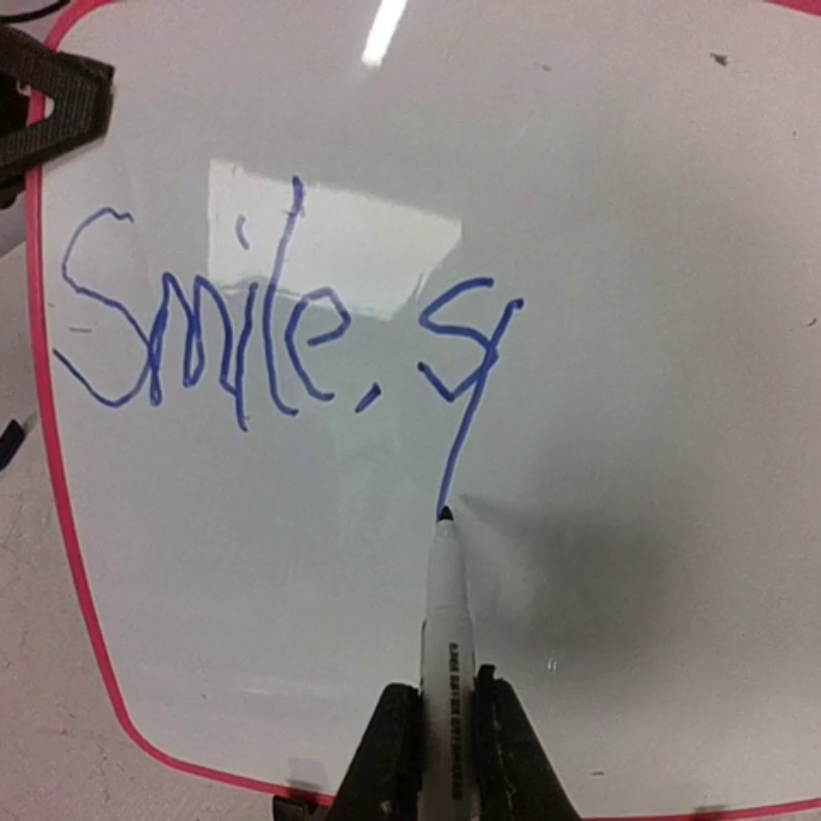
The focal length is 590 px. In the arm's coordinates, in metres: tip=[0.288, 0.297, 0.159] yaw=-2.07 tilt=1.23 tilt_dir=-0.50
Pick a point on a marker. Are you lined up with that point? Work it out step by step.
Marker: at (447, 799)
Going straight down, the gripper lands at: (456, 707)
Gap right in the picture ≈ -0.001 m
Gap up in the picture ≈ -0.019 m
Picture right, in the arm's axes = (cos(yaw), sin(yaw)) = (cos(-2.07), sin(-2.07)) = (-0.479, -0.878)
Picture up, in the arm's axes = (-sin(yaw), cos(yaw)) = (0.878, -0.479)
Move = gap right × picture right + gap up × picture up = -0.001 × (-0.479, -0.878) + (-0.019) × (0.878, -0.479) = (-0.016, 0.010) m
Target = tip + move = (0.288, 0.297) + (-0.016, 0.010) = (0.272, 0.307) m
Length of the move = √((-0.016)² + 0.010²) = 0.019 m
Lined up (within 0.02 m)? 0.019 < 0.02, so yes
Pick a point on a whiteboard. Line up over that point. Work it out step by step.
Whiteboard: at (625, 281)
Going straight down, the gripper lands at: (456, 707)
Gap right in the picture ≈ 0.040 m
Gap up in the picture ≈ 0.083 m
Picture right, in the arm's axes = (cos(yaw), sin(yaw)) = (cos(-2.07), sin(-2.07)) = (-0.479, -0.878)
Picture up, in the arm's axes = (-sin(yaw), cos(yaw)) = (0.878, -0.479)
Move = gap right × picture right + gap up × picture up = 0.040 × (-0.479, -0.878) + 0.083 × (0.878, -0.479) = (0.054, -0.075) m
Target = tip + move = (0.288, 0.297) + (0.054, -0.075) = (0.342, 0.222) m
Length of the move = √(0.054² + (-0.075)²) = 0.092 m
Already lined up (within 0.02 m)? 0.092 ≥ 0.02, so no
